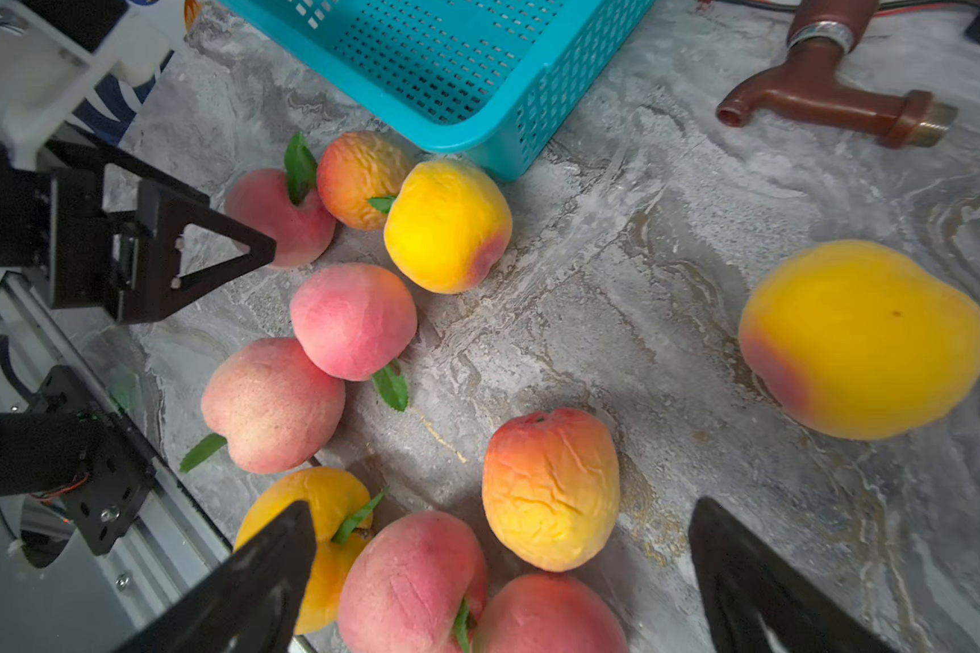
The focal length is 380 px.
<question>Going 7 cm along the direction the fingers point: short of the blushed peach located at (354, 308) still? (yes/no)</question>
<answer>yes</answer>
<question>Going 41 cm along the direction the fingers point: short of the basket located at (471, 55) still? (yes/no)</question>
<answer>no</answer>
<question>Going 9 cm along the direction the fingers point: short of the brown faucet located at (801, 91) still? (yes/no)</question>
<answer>yes</answer>
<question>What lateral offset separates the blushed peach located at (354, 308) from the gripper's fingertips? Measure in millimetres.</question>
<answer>91 mm left</answer>
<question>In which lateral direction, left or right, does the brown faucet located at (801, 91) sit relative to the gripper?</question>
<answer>right</answer>
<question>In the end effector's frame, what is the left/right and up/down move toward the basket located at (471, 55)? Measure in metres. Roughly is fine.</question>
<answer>0.03 m left / 0.12 m up</answer>
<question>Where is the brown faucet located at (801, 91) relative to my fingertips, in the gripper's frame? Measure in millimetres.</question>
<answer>170 mm right / 93 mm up / 189 mm forward</answer>
